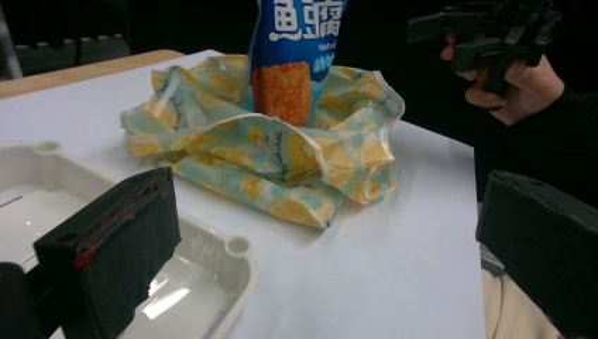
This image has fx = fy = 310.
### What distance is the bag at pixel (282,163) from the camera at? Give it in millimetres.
269mm.

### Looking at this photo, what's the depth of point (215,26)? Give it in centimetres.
148.6cm.

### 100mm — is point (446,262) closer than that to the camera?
No.

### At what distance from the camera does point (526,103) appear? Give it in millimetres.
347mm.

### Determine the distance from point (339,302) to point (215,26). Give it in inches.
61.4in.

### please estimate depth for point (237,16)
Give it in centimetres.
142.1cm.

